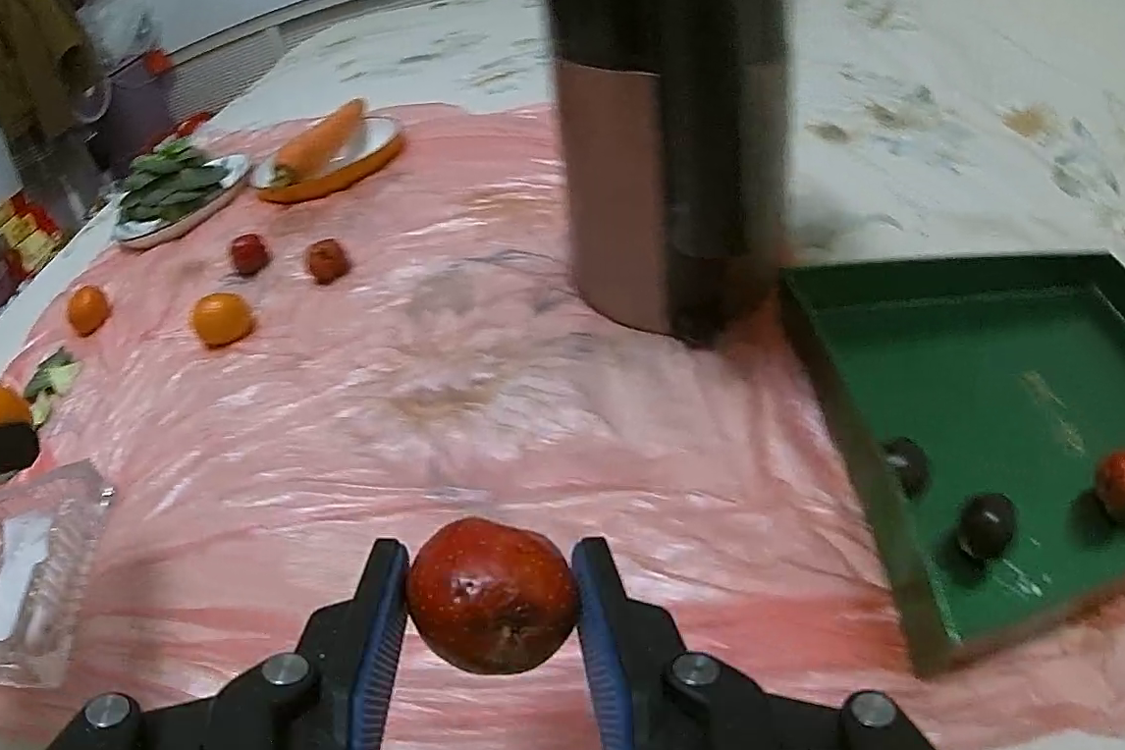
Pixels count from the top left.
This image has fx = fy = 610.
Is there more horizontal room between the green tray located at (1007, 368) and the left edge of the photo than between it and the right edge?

yes

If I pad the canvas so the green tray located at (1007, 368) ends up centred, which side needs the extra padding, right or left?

right

